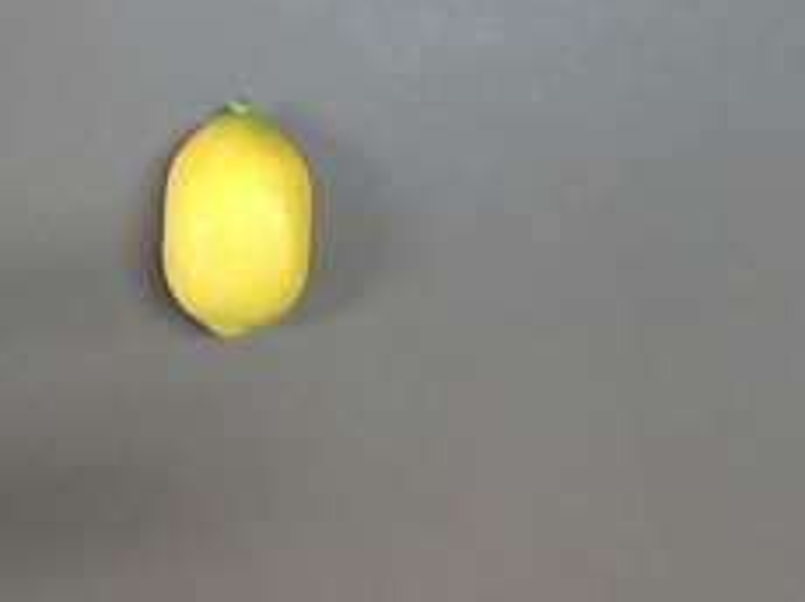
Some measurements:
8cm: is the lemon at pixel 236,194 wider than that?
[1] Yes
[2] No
[2]
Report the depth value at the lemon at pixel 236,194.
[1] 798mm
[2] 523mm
[2]
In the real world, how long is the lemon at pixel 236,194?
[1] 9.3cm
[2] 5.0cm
[1]
